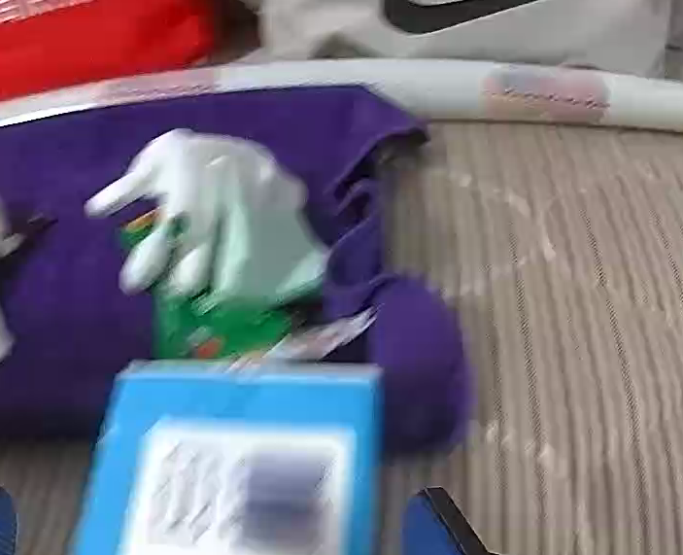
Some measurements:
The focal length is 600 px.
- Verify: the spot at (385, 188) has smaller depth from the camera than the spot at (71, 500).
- no
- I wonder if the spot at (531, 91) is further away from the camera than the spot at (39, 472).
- yes
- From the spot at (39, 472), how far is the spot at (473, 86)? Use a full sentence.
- In the real scene, the spot at (39, 472) and the spot at (473, 86) are separated by 31.9 centimeters, point to point.
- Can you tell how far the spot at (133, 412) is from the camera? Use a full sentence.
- From the viewpoint of this photo, the spot at (133, 412) is 18.4 centimeters away.
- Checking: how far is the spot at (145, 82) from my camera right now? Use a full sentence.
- From the lens, the spot at (145, 82) is about 36.3 centimeters away.
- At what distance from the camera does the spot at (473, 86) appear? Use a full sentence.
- The depth at the spot at (473, 86) is 35.0 centimeters.
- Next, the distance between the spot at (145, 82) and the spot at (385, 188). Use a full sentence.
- The actual distance between the spot at (145, 82) and the spot at (385, 188) is close to 17.0 centimeters.
